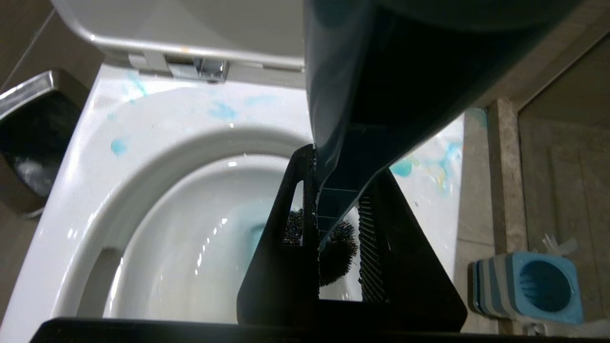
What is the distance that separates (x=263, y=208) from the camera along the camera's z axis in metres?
0.447

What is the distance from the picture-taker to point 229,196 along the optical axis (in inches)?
16.08

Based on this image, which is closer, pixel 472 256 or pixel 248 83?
pixel 248 83

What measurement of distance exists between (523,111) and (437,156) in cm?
56.8

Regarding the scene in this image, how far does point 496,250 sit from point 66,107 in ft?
2.897

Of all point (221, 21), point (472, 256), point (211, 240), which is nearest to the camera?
point (221, 21)

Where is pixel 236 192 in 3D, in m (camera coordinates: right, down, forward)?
(-0.094, 0.029, 0.408)

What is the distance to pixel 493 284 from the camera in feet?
1.796

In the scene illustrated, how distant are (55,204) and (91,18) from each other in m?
0.178

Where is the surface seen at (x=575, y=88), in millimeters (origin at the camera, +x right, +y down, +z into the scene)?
(551, -168, 624)

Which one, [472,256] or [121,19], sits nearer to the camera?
[121,19]

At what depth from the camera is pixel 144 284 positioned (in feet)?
1.161

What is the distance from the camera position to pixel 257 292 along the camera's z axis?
0.072 m

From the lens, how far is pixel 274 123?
319mm

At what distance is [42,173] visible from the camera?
0.465 meters

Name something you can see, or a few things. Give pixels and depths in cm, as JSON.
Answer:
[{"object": "blue striped brush holder", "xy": [529, 288], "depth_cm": 49.9}]

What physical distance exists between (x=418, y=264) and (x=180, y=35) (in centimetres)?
29.6

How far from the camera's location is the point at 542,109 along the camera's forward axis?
2.269ft
